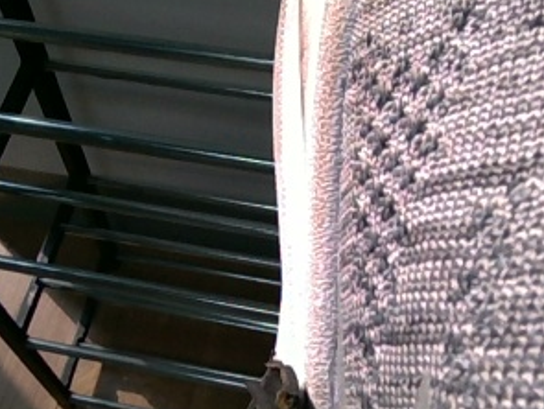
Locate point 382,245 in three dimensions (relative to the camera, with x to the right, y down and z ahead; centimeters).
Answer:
(1.2, 0.5, 8.2)

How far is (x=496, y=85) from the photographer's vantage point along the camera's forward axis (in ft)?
0.25

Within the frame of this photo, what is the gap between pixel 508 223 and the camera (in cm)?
6.9

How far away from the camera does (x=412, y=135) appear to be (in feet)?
0.27

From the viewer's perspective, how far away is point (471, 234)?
0.07 meters

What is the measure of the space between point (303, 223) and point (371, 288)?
2.2cm

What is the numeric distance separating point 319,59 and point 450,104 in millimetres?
30

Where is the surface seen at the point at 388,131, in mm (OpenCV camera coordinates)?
(14, -8, 87)

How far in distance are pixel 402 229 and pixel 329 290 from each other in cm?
1.6

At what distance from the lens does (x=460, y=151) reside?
7.6cm

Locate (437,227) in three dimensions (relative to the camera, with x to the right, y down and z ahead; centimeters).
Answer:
(1.7, 0.2, 7.5)

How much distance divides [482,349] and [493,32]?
0.111 feet

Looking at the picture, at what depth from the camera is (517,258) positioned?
67 mm

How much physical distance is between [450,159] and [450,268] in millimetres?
12

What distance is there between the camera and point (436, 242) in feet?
0.25

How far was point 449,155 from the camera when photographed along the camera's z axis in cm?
7.7

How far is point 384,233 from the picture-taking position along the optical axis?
0.08m
